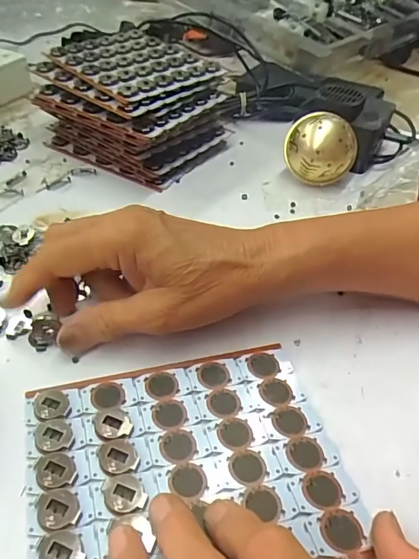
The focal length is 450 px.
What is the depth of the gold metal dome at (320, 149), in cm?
39.4
